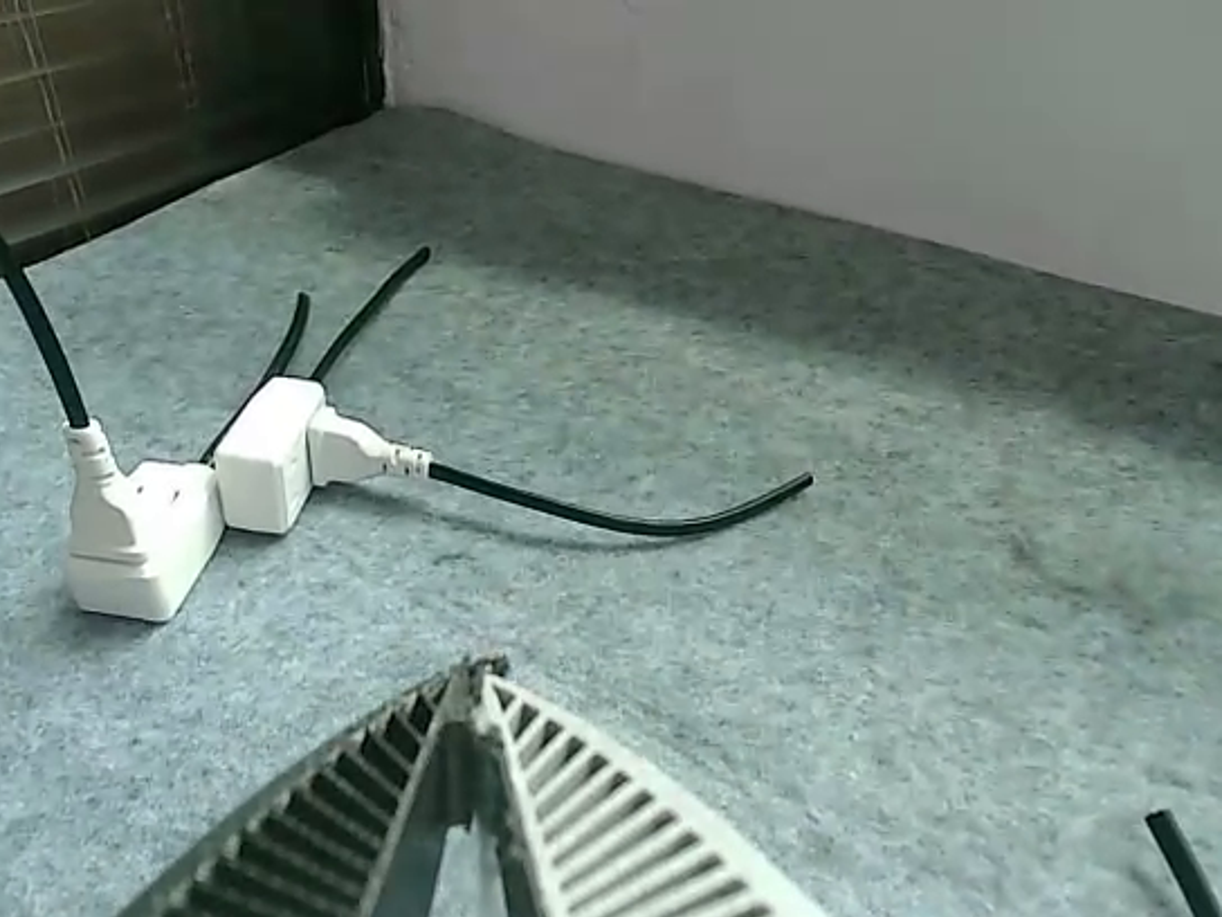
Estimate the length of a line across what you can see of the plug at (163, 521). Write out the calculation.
Actual size ≈ 4.4 cm
Endpoints: (70, 521), (221, 521)
Size in the image = 221 - 70 = 151 px
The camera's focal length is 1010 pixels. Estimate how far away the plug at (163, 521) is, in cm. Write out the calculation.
Distance = focal length × actual size / size in the image = 1010 × 4.4 / 151 = 29.4 cm
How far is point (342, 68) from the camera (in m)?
0.566
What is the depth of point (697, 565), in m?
0.291
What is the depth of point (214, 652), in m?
0.271
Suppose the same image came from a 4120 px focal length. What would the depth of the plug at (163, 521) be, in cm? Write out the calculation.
Distance = focal length × actual size / size in the image = 4120 × 4.4 / 151 = 120.1 cm
